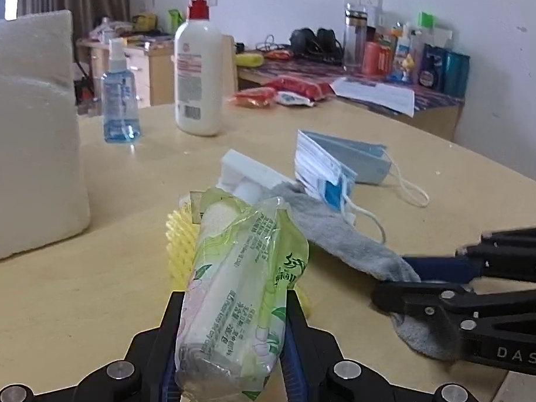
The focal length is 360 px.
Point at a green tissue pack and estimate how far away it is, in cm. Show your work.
Pixel: (241, 299)
Edges: (185, 290), (285, 311)
Size in pixels = sqrt((285 - 185)**2 + (311 - 290)**2) = 102 px
Physical size ~ 3.0 cm
Distance = focal length * physical size / size in pixels = 360 * 3.0 / 102 = 10.6 cm
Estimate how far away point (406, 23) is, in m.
1.055
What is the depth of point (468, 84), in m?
0.943
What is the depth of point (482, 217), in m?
0.297
